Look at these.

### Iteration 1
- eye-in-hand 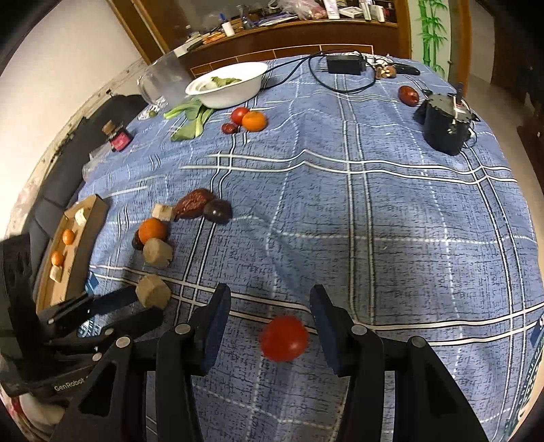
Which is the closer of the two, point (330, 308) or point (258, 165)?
Point (330, 308).
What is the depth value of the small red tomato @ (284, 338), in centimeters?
Approximately 11.2 cm.
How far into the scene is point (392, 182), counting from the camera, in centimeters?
Approximately 16.7 cm.

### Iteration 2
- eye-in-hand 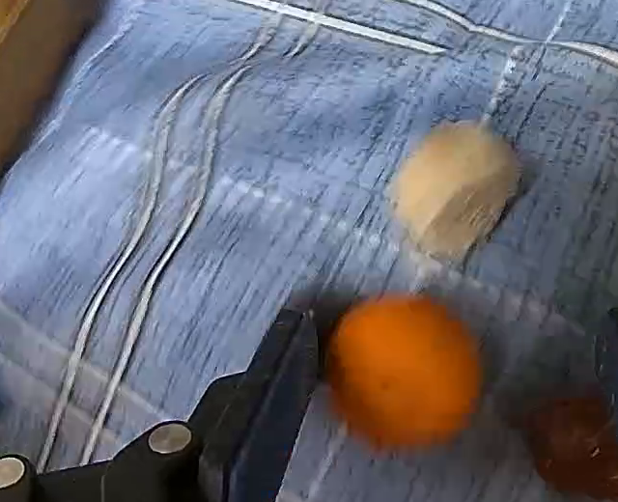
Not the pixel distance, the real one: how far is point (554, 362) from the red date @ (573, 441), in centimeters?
Approximately 2.1 cm.
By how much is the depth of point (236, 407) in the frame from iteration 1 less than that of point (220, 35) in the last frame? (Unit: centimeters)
7.4 cm.
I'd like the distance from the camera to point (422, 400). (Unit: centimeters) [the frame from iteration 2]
Approximately 11.6 cm.

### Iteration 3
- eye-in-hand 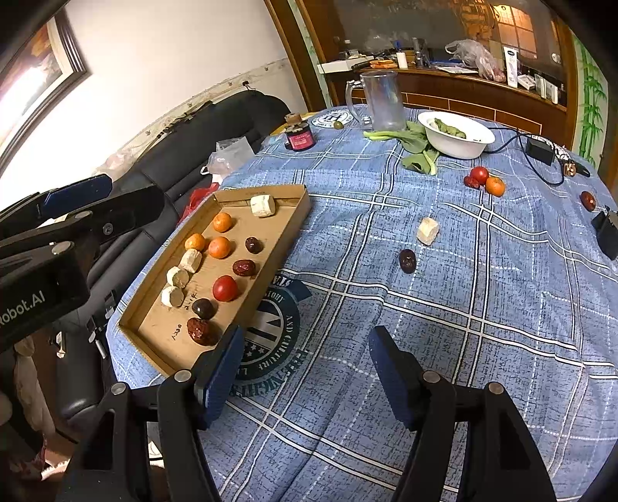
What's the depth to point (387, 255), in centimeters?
Approximately 25.6 cm.
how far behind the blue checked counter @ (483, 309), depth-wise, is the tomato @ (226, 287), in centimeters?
Approximately 8.5 cm.
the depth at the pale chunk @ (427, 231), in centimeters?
Approximately 23.6 cm.
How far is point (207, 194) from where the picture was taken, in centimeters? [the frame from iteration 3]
Approximately 80.2 cm.
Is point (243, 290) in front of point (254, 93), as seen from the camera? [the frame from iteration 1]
Yep.
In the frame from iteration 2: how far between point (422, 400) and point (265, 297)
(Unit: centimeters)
Approximately 5.7 cm.
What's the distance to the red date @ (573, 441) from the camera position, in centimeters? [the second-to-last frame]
Approximately 11.4 cm.
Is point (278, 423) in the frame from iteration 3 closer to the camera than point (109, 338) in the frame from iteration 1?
Nope.
